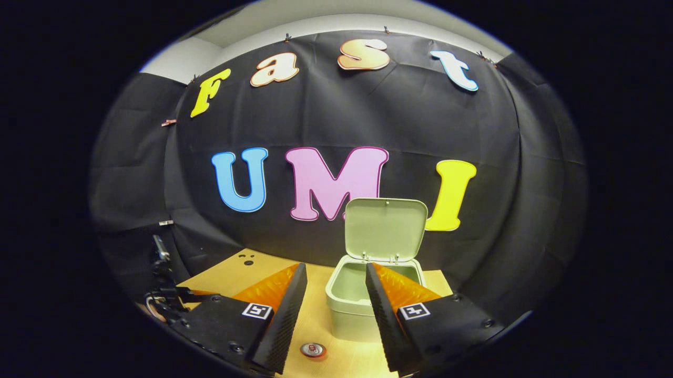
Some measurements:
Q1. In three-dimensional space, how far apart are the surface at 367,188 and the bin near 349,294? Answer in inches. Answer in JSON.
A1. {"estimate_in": 16}

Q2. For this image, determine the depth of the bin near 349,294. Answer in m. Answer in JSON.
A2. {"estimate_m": 0.45}

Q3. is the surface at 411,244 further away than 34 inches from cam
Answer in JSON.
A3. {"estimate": false}

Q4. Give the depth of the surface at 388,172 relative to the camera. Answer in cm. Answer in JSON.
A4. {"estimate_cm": 52}

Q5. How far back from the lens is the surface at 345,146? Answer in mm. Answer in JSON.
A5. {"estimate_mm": 523}

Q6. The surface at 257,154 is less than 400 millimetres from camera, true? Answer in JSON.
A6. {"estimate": false}

